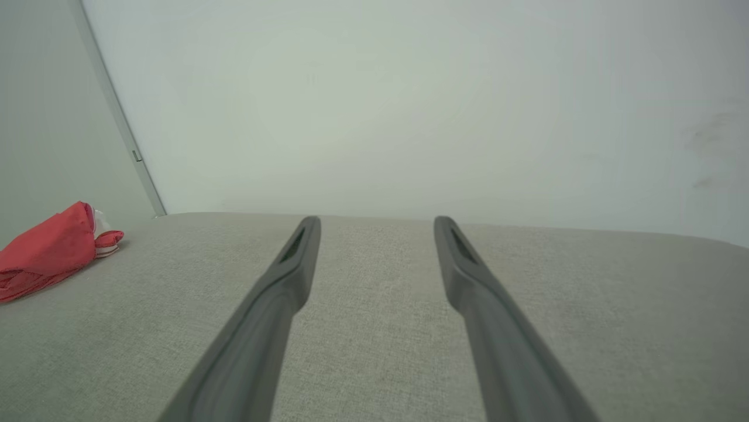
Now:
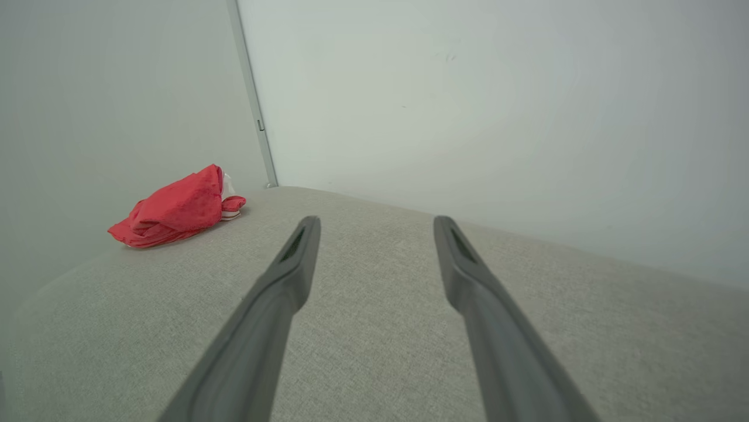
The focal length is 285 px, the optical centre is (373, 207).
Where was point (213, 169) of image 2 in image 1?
[79, 206]
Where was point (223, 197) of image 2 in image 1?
[96, 233]
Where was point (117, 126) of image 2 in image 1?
out of view
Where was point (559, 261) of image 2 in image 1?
[409, 232]
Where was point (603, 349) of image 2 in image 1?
[425, 284]
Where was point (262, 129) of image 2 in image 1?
[139, 159]
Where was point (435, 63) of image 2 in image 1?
[300, 82]
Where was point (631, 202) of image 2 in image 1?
[467, 179]
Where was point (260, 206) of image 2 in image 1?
[141, 237]
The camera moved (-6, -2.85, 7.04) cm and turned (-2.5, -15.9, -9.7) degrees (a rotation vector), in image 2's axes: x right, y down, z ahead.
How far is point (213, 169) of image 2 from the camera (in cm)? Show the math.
In image 1: (79, 206)
Lens distortion: too large to triangulate
Depth ≈ 49.3 cm
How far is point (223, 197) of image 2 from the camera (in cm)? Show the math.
In image 1: (96, 233)
Lens distortion: too large to triangulate
Depth ≈ 50.6 cm
